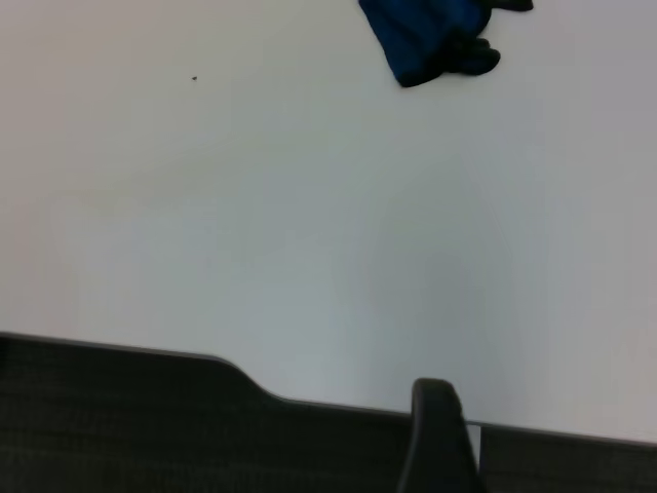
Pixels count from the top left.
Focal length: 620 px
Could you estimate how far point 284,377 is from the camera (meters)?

roughly 0.455 meters

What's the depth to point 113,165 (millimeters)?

roughly 529 millimeters

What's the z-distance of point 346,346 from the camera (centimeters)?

roughly 46.3 centimeters

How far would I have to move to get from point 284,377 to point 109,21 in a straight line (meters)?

roughly 0.378 meters

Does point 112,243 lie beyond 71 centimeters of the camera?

no

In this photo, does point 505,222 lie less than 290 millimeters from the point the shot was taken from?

no

